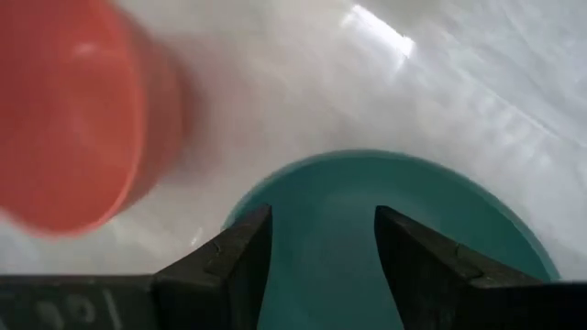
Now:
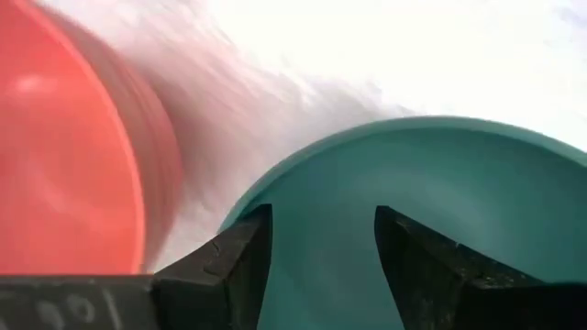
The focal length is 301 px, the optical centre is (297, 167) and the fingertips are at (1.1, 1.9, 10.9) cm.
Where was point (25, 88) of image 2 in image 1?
[80, 53]
